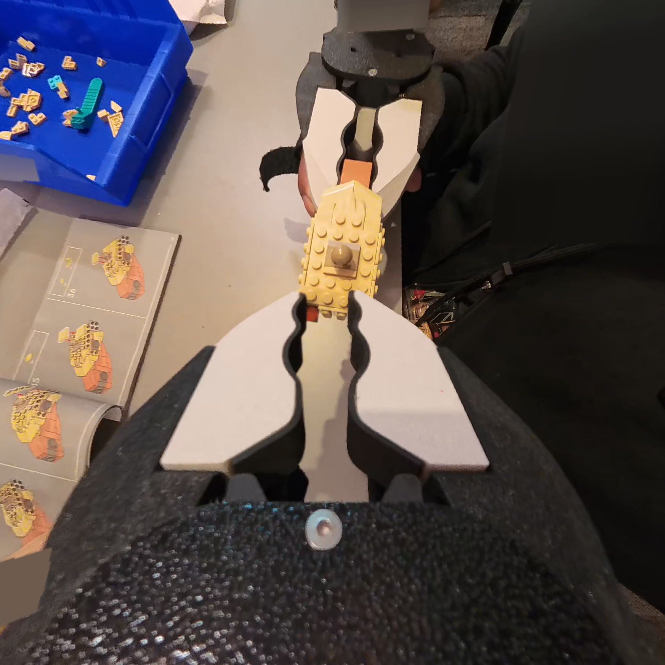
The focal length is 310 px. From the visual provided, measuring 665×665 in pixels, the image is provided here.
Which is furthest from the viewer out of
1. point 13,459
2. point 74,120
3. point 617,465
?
point 74,120

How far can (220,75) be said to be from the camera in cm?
35.8

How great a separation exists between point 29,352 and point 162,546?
38.4 centimetres

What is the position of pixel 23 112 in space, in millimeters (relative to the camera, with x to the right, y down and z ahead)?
(-384, -275, 364)

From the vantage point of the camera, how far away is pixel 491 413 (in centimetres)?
7.5

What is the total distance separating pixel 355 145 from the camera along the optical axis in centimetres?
22.0

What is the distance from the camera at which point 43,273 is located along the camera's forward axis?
32.7 centimetres

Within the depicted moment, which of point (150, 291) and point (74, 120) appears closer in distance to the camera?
point (150, 291)

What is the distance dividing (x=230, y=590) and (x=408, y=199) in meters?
0.367

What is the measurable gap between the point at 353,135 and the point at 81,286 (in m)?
0.315

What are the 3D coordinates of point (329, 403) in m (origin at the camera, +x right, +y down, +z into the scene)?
(-0.003, 0.065, 0.288)

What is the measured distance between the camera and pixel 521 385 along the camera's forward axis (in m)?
0.211

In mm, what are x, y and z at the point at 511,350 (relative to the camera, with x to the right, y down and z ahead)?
(124, 11, 216)

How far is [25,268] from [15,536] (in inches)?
10.35

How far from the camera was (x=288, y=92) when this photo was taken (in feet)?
1.144

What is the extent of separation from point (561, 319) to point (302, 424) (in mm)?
187

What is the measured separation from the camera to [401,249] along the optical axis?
30.6cm

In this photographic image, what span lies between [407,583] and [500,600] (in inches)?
0.49

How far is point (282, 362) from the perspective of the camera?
8.8 centimetres

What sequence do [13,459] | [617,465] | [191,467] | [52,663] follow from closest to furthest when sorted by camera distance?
[52,663], [191,467], [617,465], [13,459]

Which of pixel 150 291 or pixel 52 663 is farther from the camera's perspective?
pixel 150 291

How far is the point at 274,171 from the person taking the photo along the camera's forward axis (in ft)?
0.763
